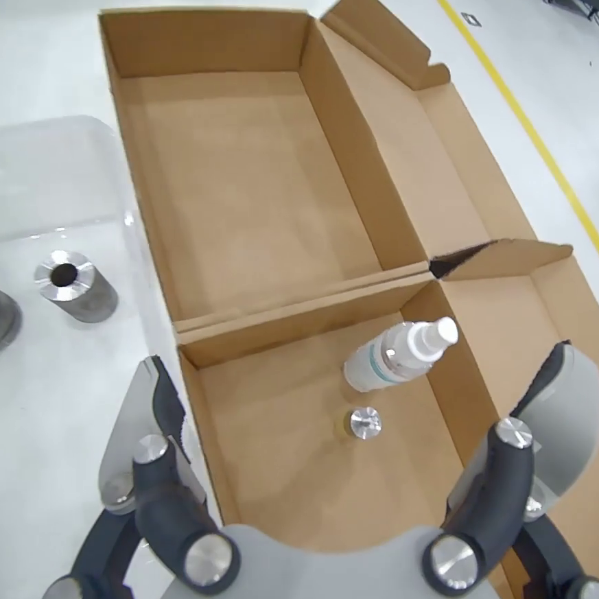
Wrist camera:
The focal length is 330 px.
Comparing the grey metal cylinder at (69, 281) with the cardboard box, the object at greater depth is the cardboard box.
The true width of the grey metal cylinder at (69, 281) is 36 millimetres.
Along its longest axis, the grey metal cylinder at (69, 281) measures 58 millimetres.
